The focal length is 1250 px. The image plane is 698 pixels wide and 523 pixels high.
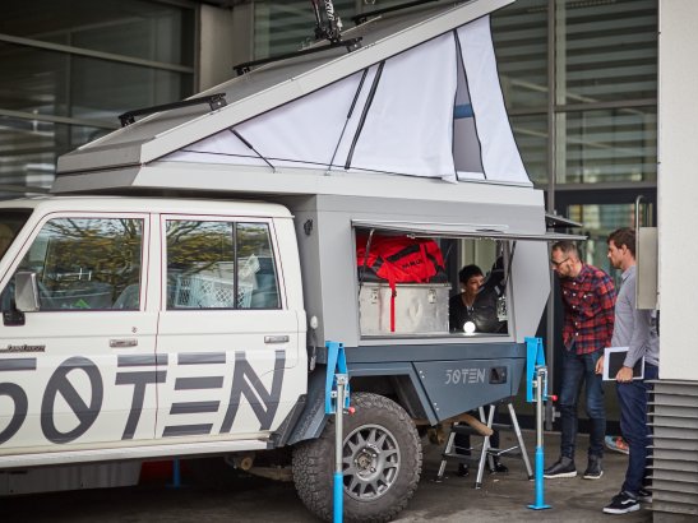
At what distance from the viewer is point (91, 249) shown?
7.48 metres

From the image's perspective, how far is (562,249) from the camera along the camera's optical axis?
10466 mm

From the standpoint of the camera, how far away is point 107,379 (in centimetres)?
734

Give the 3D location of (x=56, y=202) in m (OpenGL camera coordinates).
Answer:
(-1.74, 0.35, -7.45)

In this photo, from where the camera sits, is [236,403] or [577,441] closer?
[236,403]

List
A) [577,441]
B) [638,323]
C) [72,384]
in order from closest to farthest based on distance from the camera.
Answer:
1. [72,384]
2. [638,323]
3. [577,441]

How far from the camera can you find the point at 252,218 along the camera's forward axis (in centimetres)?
800

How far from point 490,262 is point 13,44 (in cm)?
563

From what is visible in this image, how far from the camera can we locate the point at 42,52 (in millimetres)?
13763

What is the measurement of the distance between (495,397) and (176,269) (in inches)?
101

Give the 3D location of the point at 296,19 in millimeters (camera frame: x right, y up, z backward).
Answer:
(-621, 2871, -14851)

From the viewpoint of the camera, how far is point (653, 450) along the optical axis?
313 inches

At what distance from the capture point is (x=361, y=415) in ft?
26.8

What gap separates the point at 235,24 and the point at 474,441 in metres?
6.44

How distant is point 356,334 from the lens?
8180 mm

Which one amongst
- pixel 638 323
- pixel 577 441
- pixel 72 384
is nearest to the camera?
pixel 72 384

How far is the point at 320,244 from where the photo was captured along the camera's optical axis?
8.05 m

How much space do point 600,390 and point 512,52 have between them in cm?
438

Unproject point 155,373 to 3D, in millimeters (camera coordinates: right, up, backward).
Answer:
(-1160, -668, -7489)

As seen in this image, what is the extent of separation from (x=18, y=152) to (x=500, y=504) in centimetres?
707

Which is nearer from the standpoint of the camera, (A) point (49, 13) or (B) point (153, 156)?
(B) point (153, 156)

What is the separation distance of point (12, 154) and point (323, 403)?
6.74 metres
